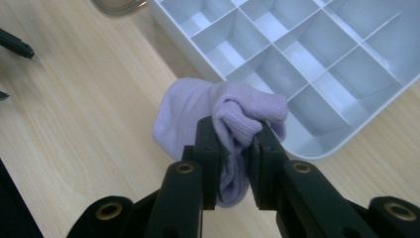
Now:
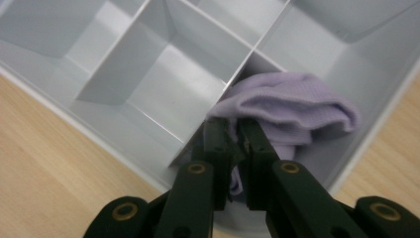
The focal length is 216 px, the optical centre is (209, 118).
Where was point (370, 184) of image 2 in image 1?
[368, 178]
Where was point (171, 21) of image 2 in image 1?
[266, 61]
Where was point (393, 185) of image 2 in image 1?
[382, 181]
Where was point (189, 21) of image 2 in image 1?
[281, 63]
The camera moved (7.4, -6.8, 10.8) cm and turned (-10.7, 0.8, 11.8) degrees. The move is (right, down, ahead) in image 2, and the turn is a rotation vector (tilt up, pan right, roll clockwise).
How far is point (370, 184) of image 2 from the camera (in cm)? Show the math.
Same point in image 1: (368, 178)
Lens distortion: small
Without the rotation = (368, 178) rotated by (10.7, -0.8, -11.8) degrees = (365, 104)
Disparity in y = 104 − 184 = -80 px
Pixels from centre = 104 − 118 = -14 px
Depth = (focal length × move down − pixels from centre × move ahead) / disparity = (216 × (-6.8) − (-14) × 10.8) / (-80) = (-1468.8 − (-151.2)) / (-80) = -1317.6 / (-80) = 16.5 cm
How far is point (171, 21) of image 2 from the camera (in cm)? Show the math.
Same point in image 1: (266, 61)
Lens distortion: small
Without the rotation = (266, 61) rotated by (10.7, -0.8, -11.8) degrees = (249, 4)
Disparity in x = 249 − 171 = 78 px
Pixels from centre = 249 − 209 = 40 px
Depth = (focal length × move right − pixels from centre × move ahead) / disparity = (216 × 7.4 − 40 × 10.8) / 78 = (1598.4 − 432) / 78 = 1166.4 / 78 = 15.0 cm
